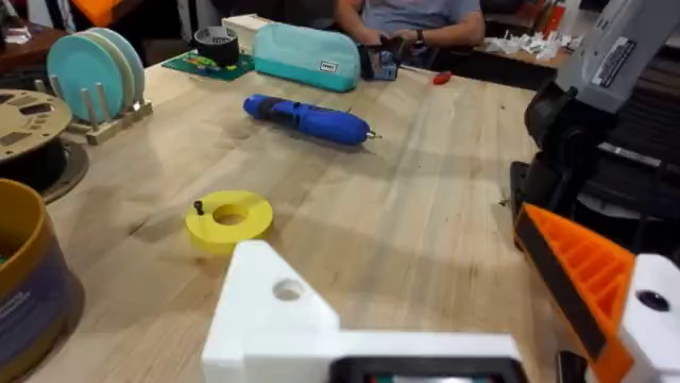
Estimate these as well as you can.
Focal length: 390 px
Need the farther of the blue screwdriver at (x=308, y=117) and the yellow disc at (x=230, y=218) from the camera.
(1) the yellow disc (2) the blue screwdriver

(2)

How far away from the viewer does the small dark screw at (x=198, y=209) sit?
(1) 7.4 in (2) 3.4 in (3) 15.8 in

(3)

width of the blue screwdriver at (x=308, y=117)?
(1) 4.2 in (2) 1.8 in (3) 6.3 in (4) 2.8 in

(2)

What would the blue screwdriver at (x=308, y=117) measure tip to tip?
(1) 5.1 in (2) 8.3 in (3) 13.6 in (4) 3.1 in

(2)

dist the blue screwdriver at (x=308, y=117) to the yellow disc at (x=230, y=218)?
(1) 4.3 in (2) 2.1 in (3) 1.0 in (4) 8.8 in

(4)

